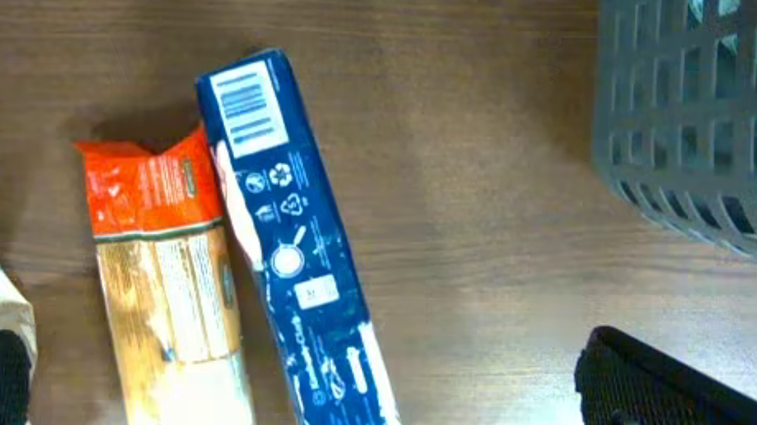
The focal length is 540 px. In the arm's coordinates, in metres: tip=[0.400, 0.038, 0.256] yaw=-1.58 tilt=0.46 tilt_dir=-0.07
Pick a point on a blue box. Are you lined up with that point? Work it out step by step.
Blue box: at (288, 228)
Where the gripper would land: (307, 236)
Error right in the picture ~ -0.010 m
Error up in the picture ~ 0.004 m
Picture right, in the arm's axes = (cos(yaw), sin(yaw)) = (cos(-1.58), sin(-1.58)) = (-0.009, -1.000)
Picture up, in the arm's axes = (-sin(yaw), cos(yaw)) = (1.000, -0.009)
Move = error right * picture right + error up * picture up = -0.010 * (-0.009, -1.000) + 0.004 * (1.000, -0.009) = (0.004, 0.010) m
New position = tip + move = (0.400, 0.038) + (0.004, 0.010) = (0.404, 0.048) m
Length of the move = sqrt(0.004**2 + 0.010**2) = 0.011 m
Lined up (within 0.02 m)? 0.011 < 0.02, so yes
